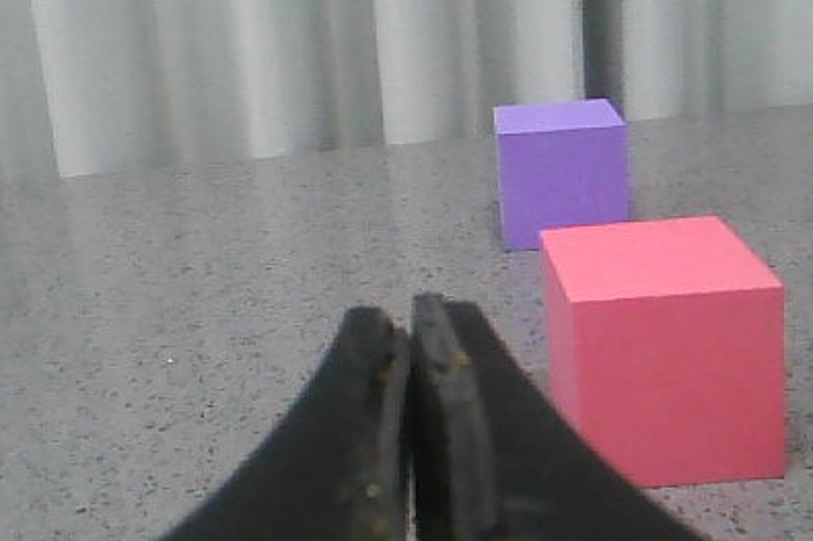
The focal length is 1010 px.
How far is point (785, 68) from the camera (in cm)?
74.0
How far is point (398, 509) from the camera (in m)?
0.09
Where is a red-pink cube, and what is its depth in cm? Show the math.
Position in the image: (663, 309)
Endpoints: (659, 221), (676, 484)
Size in the image = √((676 − 659)² + (484 − 221)²) = 264 px
Real size ≈ 8.1 cm
Depth = focal length × real size ÷ size in the image = 1010 × 8.1 ÷ 264 = 31.0 cm
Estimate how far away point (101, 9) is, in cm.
70.1
